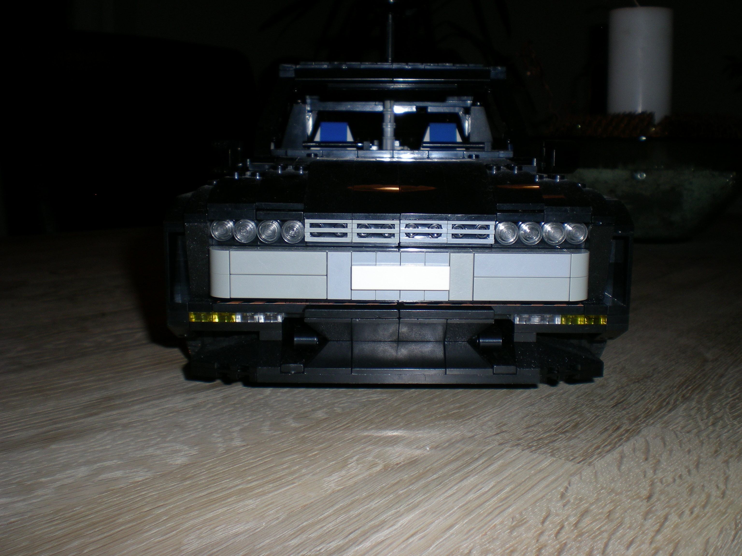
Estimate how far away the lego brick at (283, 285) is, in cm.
27.0
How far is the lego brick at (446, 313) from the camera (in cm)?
28.2
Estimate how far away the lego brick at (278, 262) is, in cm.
26.9
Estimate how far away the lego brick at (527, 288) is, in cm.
27.0
